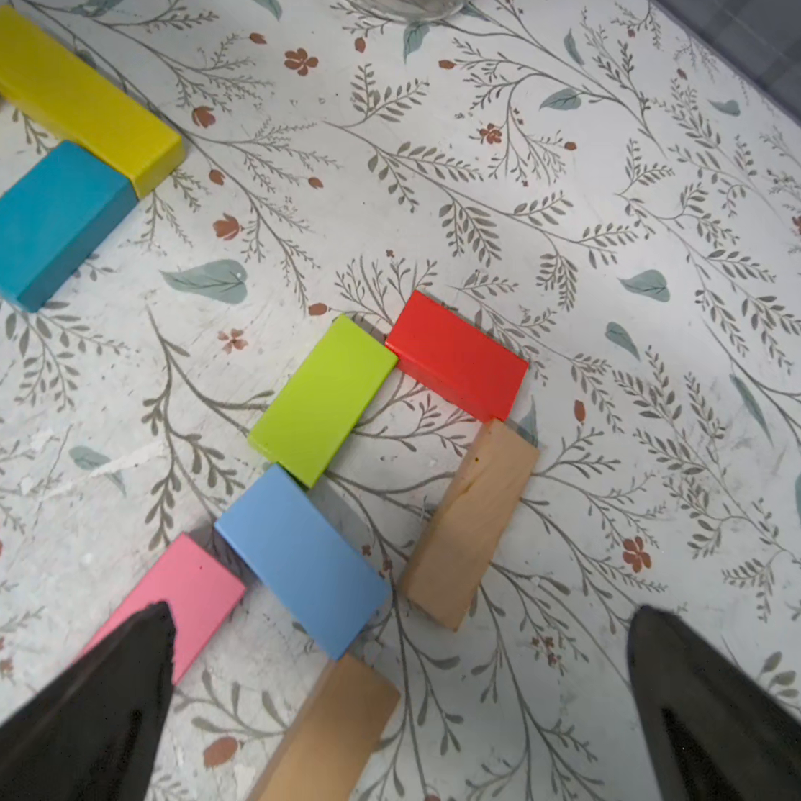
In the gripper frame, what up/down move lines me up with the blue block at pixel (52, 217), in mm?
Up: 51 mm
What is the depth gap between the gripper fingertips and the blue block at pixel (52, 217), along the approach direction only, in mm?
Approx. 121 mm
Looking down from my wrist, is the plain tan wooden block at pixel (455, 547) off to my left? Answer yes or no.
No
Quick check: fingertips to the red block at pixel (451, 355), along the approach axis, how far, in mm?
Approx. 124 mm
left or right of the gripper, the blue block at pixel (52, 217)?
Left
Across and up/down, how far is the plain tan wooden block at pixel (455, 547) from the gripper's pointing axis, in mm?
Right: 16 mm / down: 54 mm
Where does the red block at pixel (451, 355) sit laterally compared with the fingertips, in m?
Right: 0.016 m
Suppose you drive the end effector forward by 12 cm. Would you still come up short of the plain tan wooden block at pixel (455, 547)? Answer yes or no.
No
